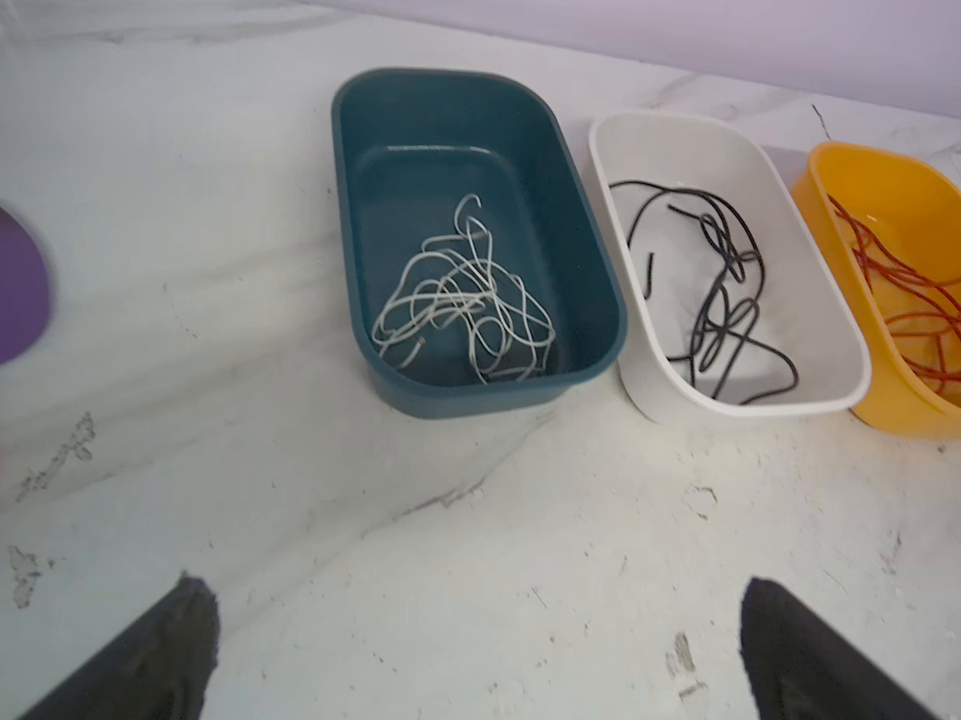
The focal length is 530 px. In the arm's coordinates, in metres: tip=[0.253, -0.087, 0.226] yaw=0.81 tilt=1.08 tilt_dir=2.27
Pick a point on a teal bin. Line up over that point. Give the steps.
Teal bin: pixel (348, 120)
Where the gripper would land: (394, 670)
Offset right in the picture ~ -0.062 m
Offset up in the picture ~ 0.304 m
Picture right, in the arm's axes = (cos(yaw), sin(yaw)) = (cos(0.81), sin(0.81)) = (0.689, 0.724)
Picture up, in the arm's axes = (-sin(yaw), cos(yaw)) = (-0.724, 0.689)
Move = offset right * picture right + offset up * picture up = -0.062 * (0.689, 0.724) + 0.304 * (-0.724, 0.689) = (-0.263, 0.165) m
Goal = tip + move = (0.253, -0.087) + (-0.263, 0.165) = (-0.010, 0.078) m
Distance to move = sqrt((-0.263)**2 + 0.165**2) = 0.310 m
Lined up to begin with (within 0.02 m)? 0.310 >= 0.02, so no
